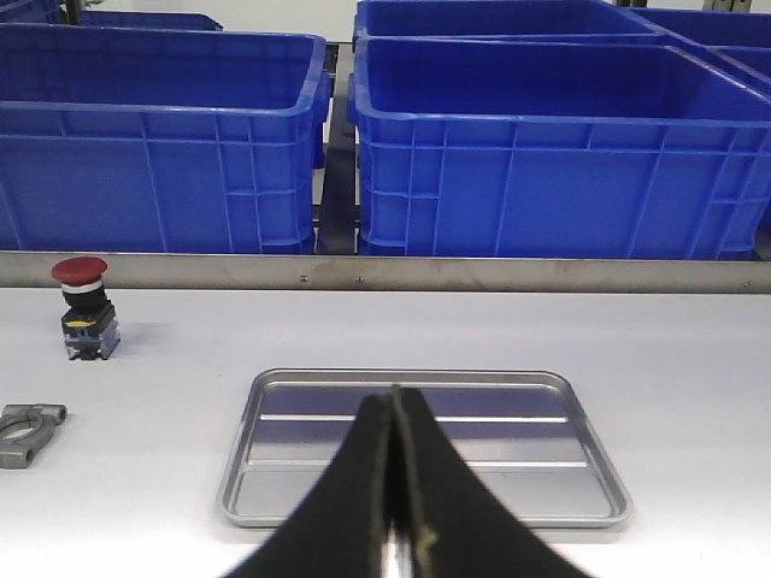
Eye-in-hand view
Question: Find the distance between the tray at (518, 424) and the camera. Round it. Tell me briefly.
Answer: Its depth is about 16 in.

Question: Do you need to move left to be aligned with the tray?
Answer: No

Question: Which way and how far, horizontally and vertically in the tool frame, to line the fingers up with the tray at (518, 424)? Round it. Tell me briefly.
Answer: You'd move 4 in right and 7 in down.

